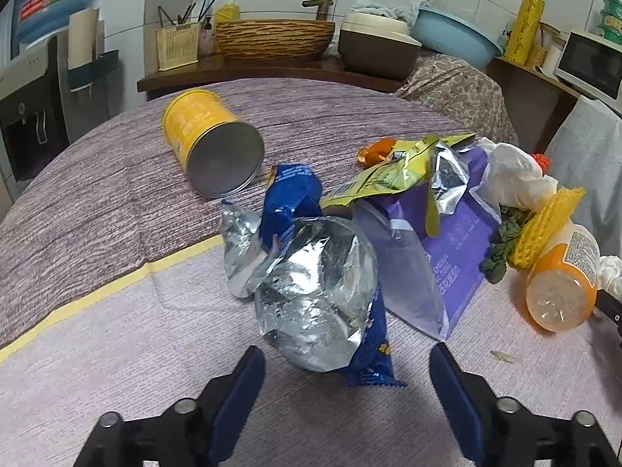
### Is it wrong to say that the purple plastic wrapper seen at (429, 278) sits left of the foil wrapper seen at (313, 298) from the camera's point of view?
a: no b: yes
b

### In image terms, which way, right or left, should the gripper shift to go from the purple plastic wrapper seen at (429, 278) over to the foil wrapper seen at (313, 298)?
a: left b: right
a

